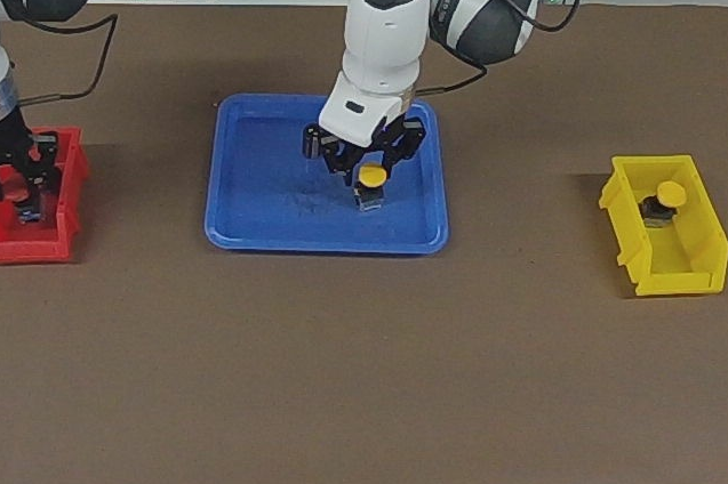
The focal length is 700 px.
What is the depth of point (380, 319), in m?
0.912
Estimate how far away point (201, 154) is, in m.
1.053
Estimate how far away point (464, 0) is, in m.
0.738
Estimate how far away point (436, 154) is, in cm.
103.7
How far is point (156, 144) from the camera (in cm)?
106.9
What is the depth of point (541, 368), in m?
0.880
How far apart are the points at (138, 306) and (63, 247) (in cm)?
12.7
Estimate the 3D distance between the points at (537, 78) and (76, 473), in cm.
87.4
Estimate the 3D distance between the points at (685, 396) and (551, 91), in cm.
48.5
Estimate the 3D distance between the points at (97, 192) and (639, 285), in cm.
75.5
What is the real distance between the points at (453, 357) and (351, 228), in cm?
21.9
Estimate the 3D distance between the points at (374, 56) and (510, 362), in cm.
43.8
